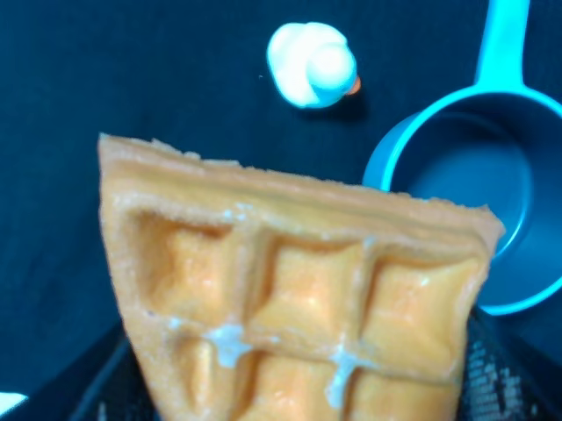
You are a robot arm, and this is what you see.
Before I do anything, I need to know how wide the small white duck is. -> 44 mm
What's the camera depth reading for the waffle? -> 100 mm
Can you tell how far the pan is from the camera? -> 322 mm
